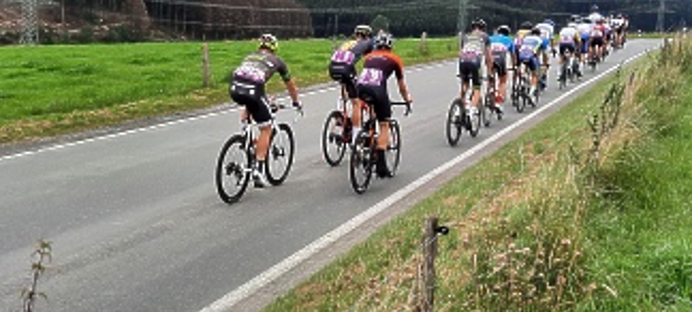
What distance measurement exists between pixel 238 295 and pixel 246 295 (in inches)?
2.5

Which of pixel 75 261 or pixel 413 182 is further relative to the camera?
pixel 413 182

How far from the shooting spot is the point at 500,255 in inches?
157

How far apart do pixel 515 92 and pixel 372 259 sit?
492 inches

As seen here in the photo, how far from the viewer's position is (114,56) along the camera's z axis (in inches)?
1086

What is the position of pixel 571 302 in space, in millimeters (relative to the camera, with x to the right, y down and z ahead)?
(1225, 795, 4258)

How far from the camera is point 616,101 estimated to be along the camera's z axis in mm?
9654

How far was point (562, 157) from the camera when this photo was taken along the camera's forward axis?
7369 millimetres

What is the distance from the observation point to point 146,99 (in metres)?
16.8

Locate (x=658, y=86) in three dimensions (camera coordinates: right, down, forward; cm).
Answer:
(559, -124, 1396)

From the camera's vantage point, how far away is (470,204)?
770cm

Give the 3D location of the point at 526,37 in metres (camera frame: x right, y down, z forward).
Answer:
(4.22, -2.78, 18.24)

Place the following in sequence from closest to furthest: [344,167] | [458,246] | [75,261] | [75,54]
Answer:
[458,246] < [75,261] < [344,167] < [75,54]

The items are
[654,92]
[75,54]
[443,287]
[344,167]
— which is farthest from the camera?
[75,54]

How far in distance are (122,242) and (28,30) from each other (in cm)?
4025

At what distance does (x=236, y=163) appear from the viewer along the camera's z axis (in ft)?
28.4

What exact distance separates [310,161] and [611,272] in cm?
648

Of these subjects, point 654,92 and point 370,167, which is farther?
point 654,92

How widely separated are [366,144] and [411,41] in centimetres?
4116

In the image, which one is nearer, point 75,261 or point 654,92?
point 75,261

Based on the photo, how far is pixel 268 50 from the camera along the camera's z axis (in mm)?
9284

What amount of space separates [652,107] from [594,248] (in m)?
7.22

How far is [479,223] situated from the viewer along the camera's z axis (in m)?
5.12
